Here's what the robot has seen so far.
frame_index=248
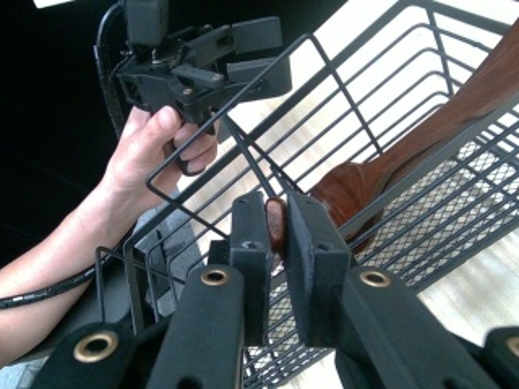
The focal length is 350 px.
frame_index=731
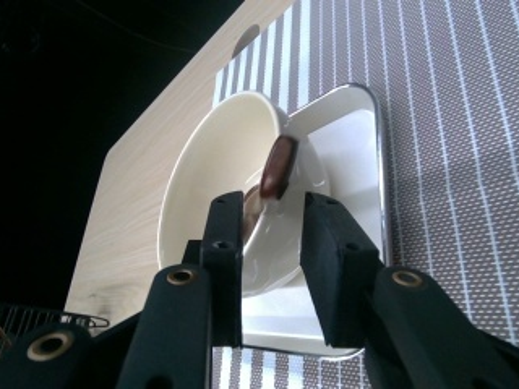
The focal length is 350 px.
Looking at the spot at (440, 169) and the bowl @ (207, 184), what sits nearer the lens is the spot at (440, 169).
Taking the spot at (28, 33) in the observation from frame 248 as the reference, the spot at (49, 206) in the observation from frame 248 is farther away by 11.9 inches.
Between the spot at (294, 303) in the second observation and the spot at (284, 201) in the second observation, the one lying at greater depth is the spot at (294, 303) in the second observation.
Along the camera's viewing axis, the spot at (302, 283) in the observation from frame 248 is 3.1 inches out.
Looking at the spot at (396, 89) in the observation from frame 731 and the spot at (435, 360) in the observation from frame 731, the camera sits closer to the spot at (435, 360) in the observation from frame 731.
